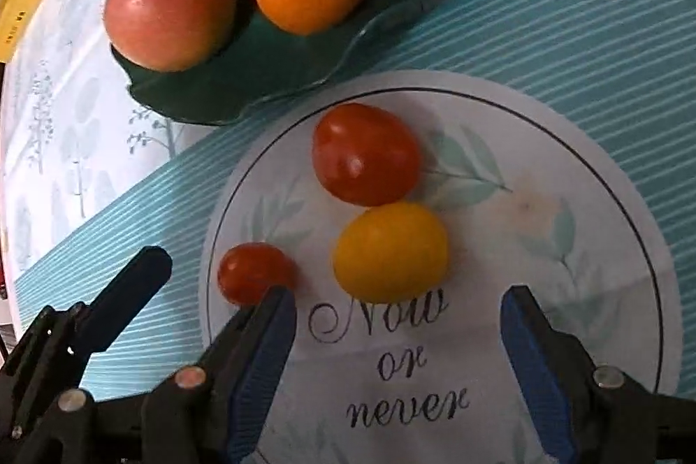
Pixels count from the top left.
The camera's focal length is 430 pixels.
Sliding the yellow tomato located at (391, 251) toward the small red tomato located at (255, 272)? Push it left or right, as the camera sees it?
Left.
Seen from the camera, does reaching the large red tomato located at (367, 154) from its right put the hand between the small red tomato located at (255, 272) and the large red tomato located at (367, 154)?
No.
